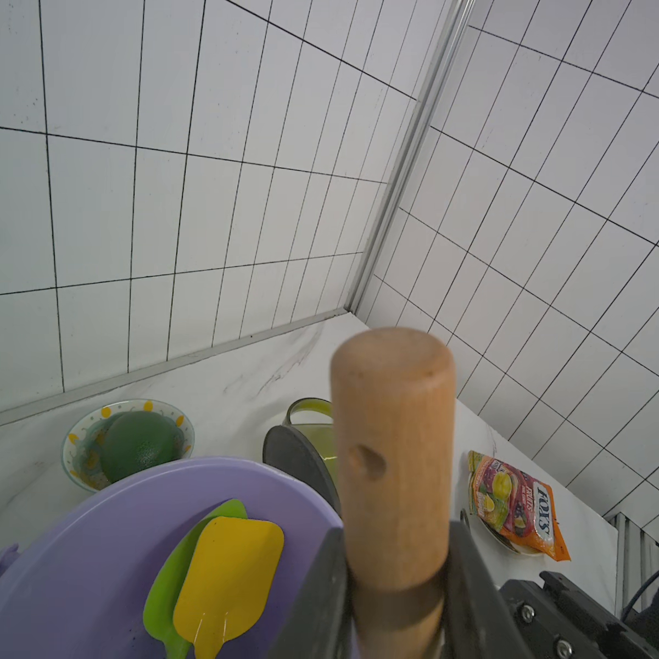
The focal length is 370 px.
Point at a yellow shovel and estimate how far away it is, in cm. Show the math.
Location: (230, 573)
Edges: (186, 574), (266, 601)
Span in pixels = √((266 − 186)² + (601 − 574)²) = 84 px
Physical span ≈ 6.3 cm
Depth = focal length × physical span ÷ span in pixels = 370 × 6.3 ÷ 84 = 27.8 cm
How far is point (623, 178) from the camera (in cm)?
59.7
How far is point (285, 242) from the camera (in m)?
0.660
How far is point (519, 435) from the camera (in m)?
0.788
